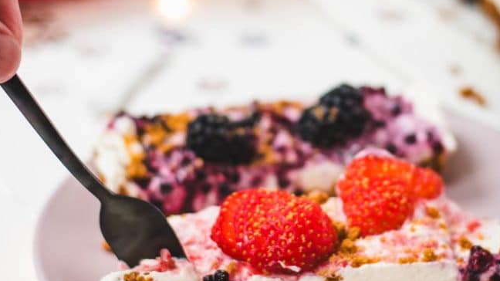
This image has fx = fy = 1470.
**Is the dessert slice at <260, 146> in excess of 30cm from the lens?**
Yes

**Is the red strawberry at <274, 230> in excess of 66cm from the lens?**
No

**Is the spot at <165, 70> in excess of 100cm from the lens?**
No

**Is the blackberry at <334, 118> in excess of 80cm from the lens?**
No

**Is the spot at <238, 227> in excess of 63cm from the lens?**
No

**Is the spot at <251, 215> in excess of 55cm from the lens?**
No

